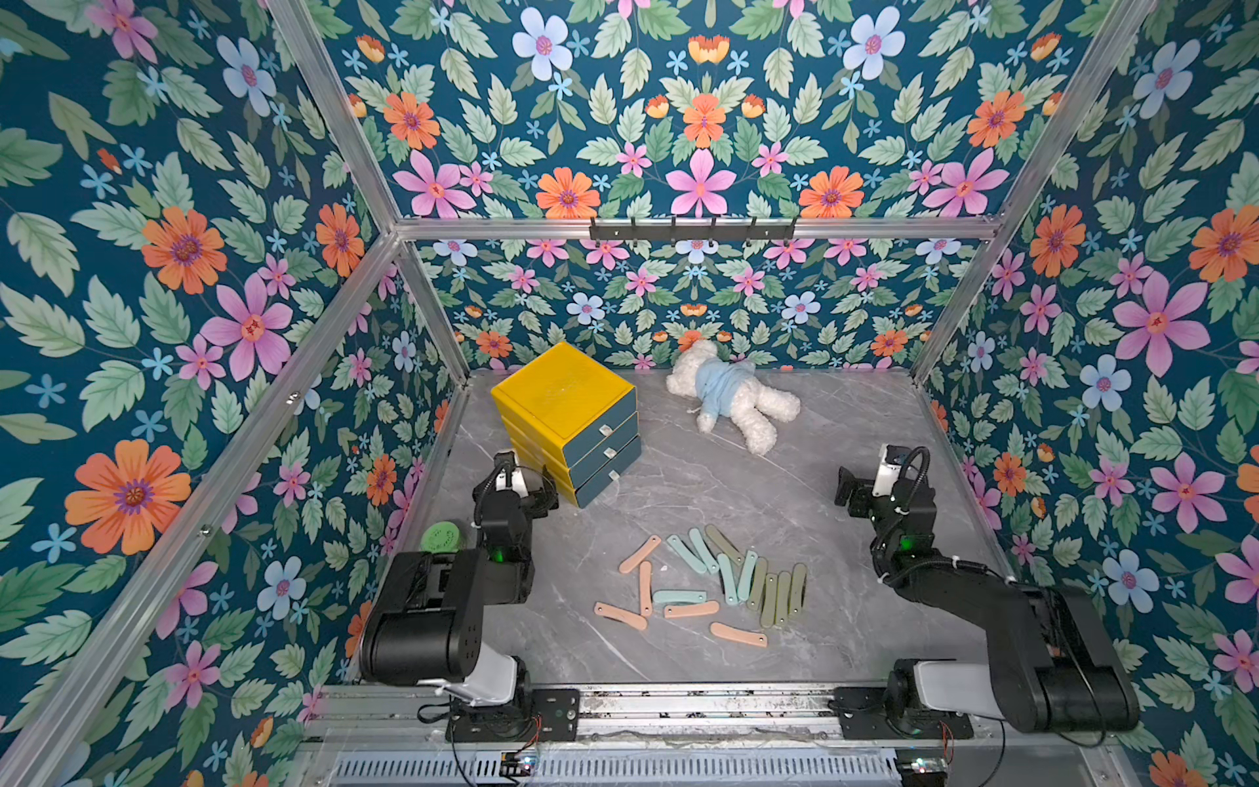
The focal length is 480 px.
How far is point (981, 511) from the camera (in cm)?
102.9
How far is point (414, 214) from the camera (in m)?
0.940
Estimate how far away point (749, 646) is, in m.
0.818
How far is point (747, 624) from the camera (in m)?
0.844
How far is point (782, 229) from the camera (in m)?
0.932
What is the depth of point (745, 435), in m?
1.061
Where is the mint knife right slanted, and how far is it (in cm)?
(749, 569), 89.6 cm
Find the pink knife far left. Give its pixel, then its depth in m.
(606, 610), 0.853 m
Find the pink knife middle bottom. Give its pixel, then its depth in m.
(671, 611), 0.849 m
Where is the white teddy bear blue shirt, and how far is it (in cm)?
(720, 387), 107.3 cm
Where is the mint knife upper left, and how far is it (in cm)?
(682, 551), 92.2 cm
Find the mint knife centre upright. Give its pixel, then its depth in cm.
(730, 593), 87.0 cm
